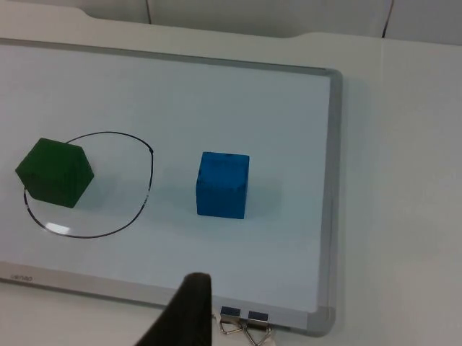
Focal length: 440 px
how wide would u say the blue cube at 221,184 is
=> 50 mm.
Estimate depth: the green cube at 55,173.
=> 448 mm.
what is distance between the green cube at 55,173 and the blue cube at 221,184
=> 170 mm.
